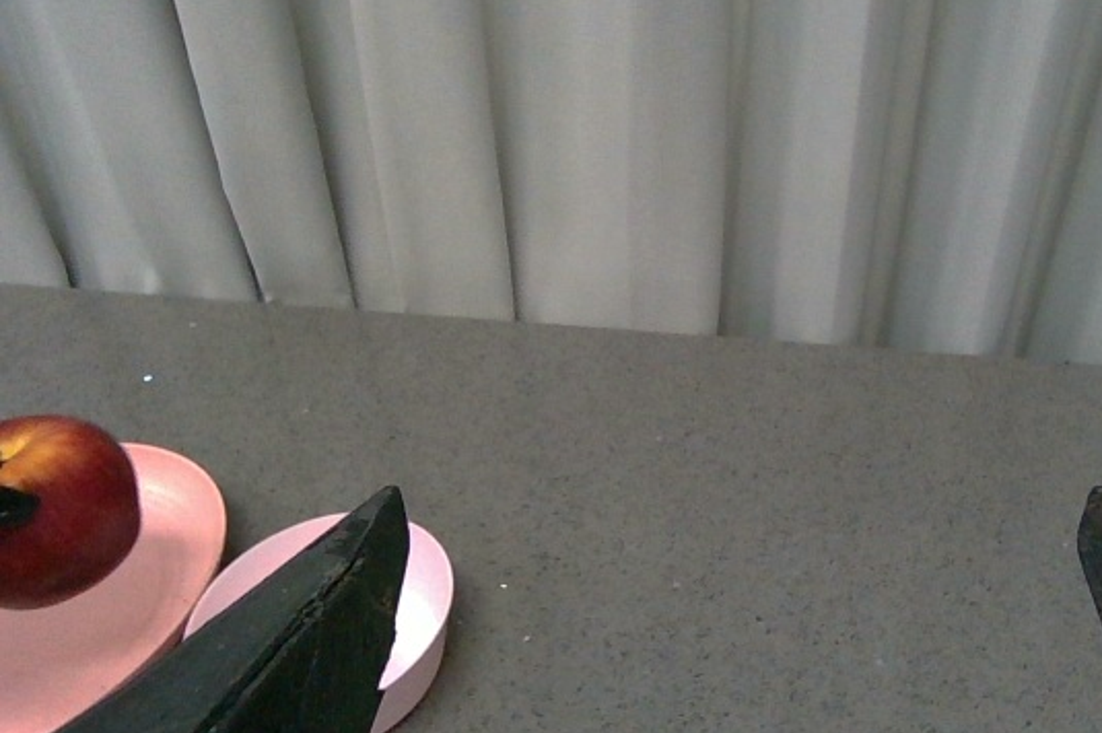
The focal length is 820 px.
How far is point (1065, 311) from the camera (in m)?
0.70
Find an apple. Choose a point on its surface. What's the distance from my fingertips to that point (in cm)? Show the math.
Where the fingertips would meet: pixel (724, 507), depth ≈ 10.0 cm
Apple: pixel (64, 507), depth ≈ 36.3 cm
Ahead = object depth − fingertip depth = 36.3 − 10.0 = 26.3 cm
Right of the fingertips ≈ -27.4 cm
Down from the fingertips ≈ 6.0 cm
Straight-line distance = √(ahead² + right² + down²) = √(26.3² + (-27.4)² + 6.0²) = 38.5 cm
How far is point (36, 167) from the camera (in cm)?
69.7
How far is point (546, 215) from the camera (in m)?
0.66
